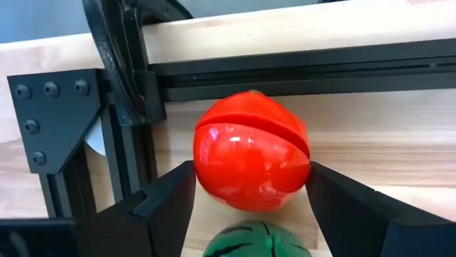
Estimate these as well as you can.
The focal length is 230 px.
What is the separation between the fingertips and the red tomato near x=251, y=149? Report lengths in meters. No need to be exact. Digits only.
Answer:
0.02
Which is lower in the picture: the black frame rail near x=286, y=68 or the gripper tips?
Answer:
the gripper tips
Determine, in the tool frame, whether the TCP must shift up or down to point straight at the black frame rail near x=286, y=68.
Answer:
up
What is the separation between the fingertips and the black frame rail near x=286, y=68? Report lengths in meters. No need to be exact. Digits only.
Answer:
0.05
